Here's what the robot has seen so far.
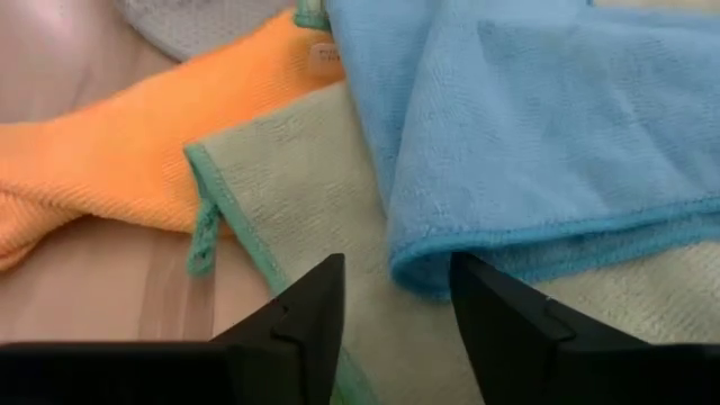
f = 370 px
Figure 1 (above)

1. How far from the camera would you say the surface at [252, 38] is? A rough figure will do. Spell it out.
Eight inches.
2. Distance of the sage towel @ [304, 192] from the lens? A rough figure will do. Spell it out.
Five inches.
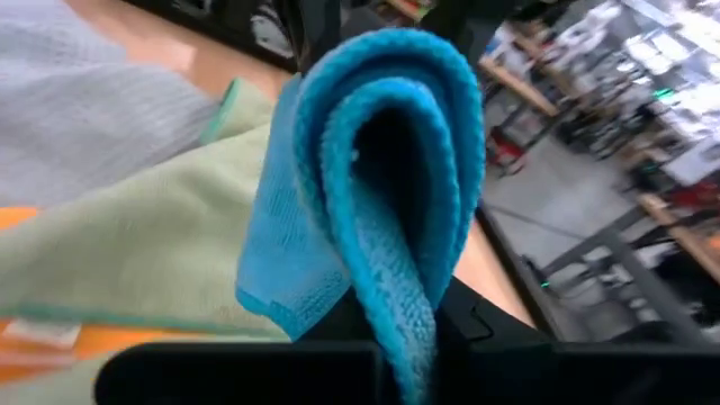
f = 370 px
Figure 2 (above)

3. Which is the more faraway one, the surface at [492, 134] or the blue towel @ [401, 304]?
The surface at [492, 134].
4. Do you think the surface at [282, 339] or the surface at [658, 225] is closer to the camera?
The surface at [282, 339].
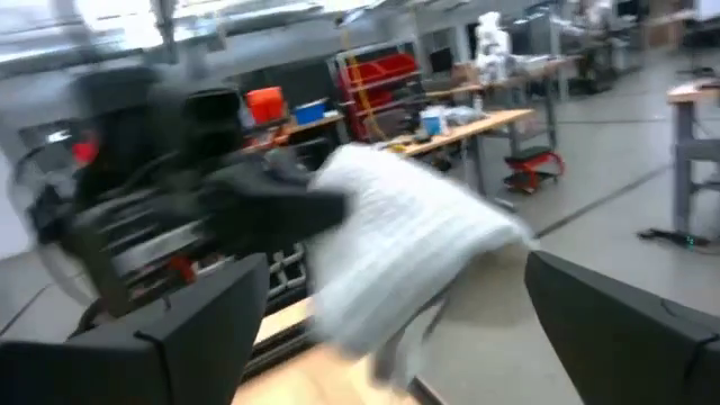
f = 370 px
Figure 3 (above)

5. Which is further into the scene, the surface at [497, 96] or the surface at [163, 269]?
The surface at [497, 96].
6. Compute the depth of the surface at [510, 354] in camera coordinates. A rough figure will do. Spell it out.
Sixty-five inches.
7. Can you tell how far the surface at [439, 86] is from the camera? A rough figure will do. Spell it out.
One hundred fifty inches.
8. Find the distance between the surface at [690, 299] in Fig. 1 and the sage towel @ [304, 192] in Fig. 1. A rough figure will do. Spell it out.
Five inches.
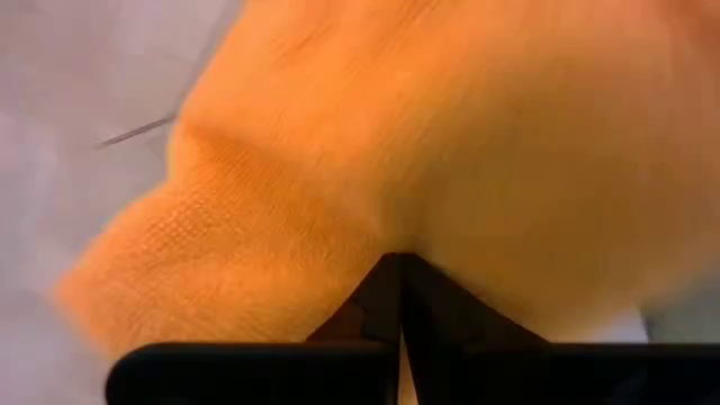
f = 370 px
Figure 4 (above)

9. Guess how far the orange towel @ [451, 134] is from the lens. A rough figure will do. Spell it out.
Five inches.
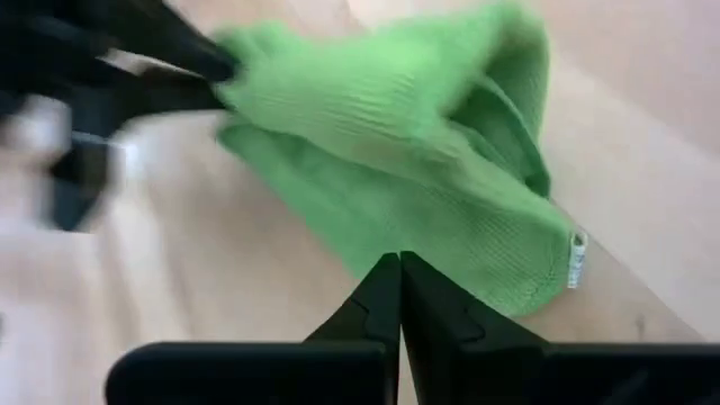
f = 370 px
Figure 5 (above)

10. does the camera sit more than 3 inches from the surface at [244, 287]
Yes.
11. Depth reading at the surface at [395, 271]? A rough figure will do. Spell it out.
Four inches.
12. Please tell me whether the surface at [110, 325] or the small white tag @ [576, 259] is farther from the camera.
The surface at [110, 325].
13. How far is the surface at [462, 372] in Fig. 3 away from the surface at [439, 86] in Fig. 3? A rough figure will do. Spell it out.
One hundred eighteen inches.
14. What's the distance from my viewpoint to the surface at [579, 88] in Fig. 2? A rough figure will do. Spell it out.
One hundred thirty-one inches.
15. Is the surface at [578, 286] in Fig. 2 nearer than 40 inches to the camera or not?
No.
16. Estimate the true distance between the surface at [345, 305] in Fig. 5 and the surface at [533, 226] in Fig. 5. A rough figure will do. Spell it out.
Four inches.
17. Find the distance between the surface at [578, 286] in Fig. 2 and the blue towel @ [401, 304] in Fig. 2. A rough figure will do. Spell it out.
One hundred twenty-one inches.
